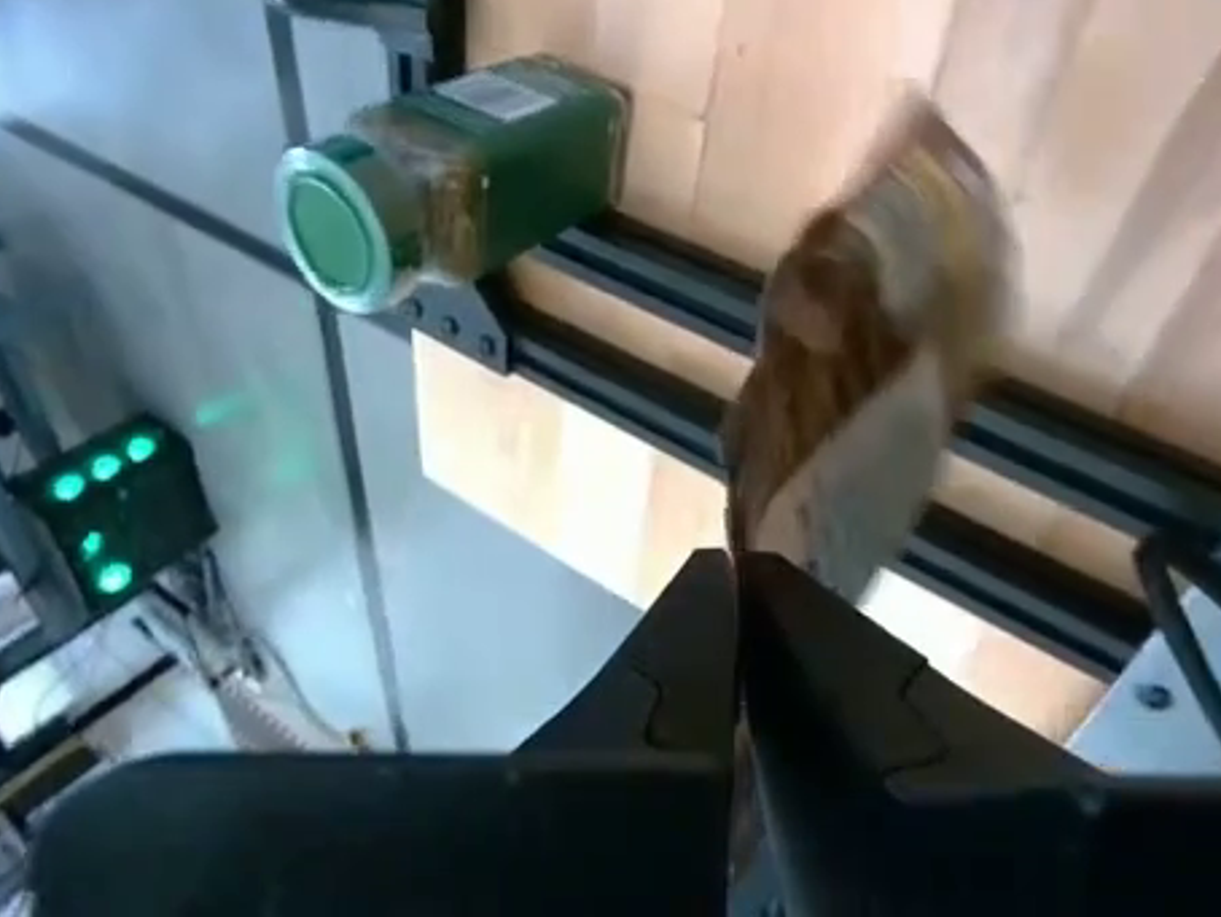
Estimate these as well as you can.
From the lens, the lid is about 212 millimeters away.
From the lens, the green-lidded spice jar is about 227 millimeters away.
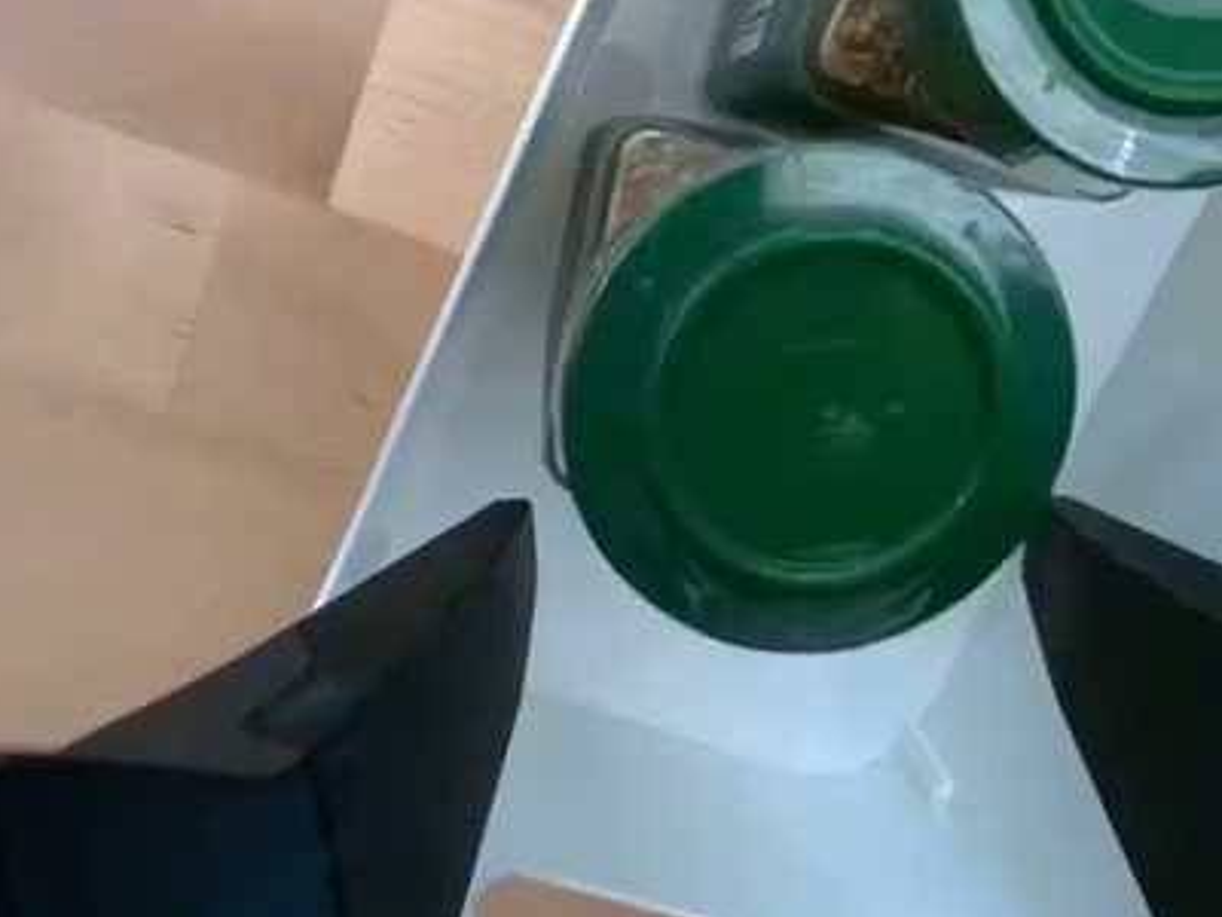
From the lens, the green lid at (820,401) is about 88 millimeters away.
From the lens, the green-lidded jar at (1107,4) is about 78 millimeters away.
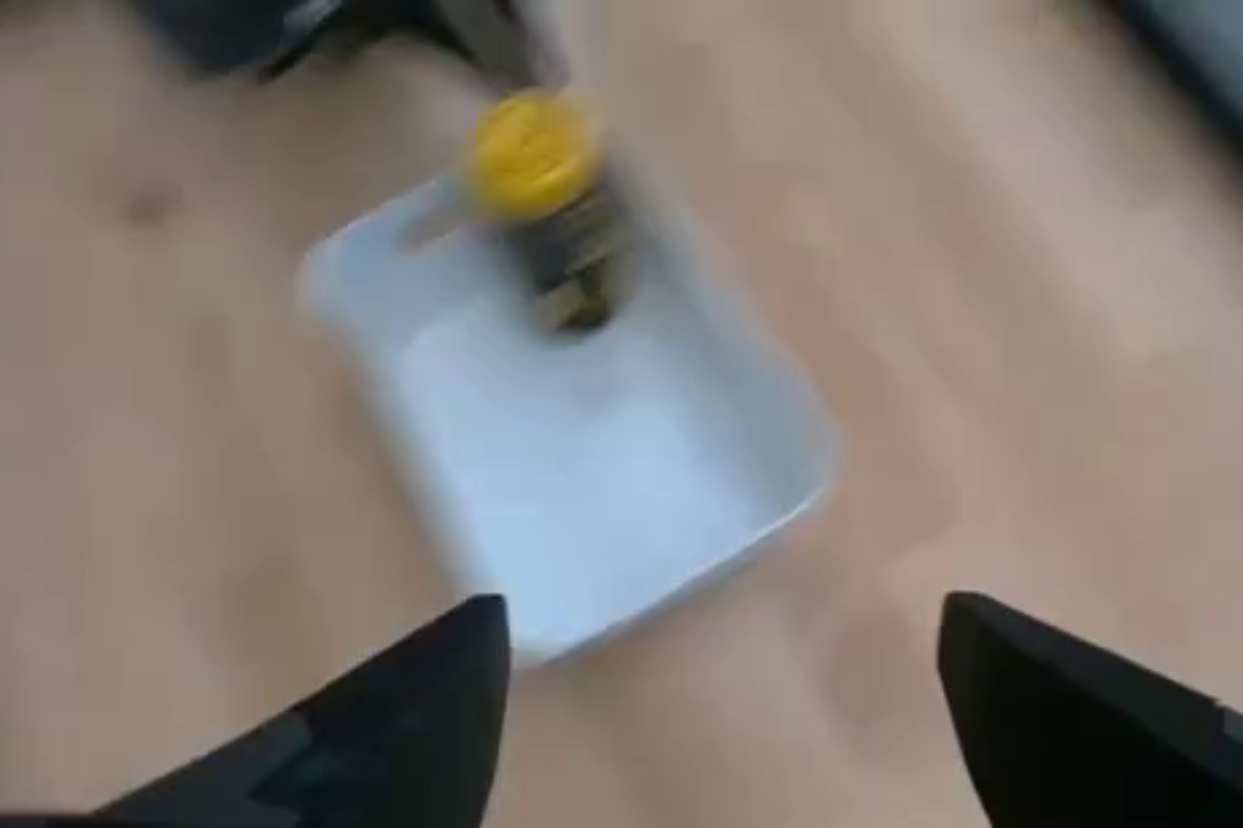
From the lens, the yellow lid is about 318 millimeters away.
